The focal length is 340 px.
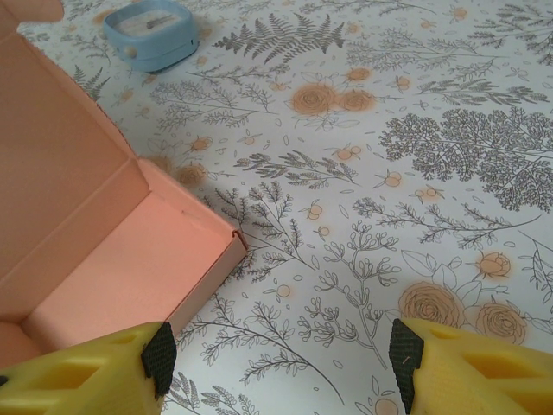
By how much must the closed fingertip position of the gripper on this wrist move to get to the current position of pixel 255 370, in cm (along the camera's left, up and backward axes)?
(1.6, -6.8, -12.1)

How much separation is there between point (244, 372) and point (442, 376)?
6.84 inches

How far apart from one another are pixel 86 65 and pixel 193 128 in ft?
0.695

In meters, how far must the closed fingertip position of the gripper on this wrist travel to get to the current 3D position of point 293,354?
0.136

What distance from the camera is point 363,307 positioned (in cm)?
22.5

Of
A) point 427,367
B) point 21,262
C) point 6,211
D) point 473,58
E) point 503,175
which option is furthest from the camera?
point 473,58

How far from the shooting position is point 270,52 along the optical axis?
0.386 metres

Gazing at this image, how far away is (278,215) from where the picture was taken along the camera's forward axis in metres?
0.271

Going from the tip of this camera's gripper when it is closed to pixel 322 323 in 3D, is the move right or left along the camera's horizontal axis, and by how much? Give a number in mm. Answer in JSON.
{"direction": "right", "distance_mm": 28}

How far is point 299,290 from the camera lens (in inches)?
9.34

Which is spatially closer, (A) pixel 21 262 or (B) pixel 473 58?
(A) pixel 21 262

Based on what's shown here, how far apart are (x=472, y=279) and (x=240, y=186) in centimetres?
18.8

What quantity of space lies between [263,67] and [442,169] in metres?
0.221

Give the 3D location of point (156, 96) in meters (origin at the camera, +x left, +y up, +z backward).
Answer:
(0.136, 0.124, -0.374)

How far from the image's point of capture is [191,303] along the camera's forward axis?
21.8 cm

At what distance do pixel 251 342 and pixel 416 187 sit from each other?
0.171 metres

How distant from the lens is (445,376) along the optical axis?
6.6cm

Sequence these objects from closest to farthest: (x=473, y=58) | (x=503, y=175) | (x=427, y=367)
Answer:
1. (x=427, y=367)
2. (x=503, y=175)
3. (x=473, y=58)

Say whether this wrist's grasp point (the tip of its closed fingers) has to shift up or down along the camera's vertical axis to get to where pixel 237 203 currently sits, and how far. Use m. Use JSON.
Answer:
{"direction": "up", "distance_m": 0.039}

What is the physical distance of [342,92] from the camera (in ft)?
1.098

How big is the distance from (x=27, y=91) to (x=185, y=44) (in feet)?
0.769

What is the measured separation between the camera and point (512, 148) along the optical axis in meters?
0.272

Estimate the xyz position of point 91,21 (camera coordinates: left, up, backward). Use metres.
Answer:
(0.276, 0.273, -0.489)

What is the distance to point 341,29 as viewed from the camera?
38.9cm

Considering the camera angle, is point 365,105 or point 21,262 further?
point 365,105

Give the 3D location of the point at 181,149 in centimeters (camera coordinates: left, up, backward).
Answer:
(9.4, 5.6, -32.6)

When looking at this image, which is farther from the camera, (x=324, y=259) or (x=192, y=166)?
(x=192, y=166)
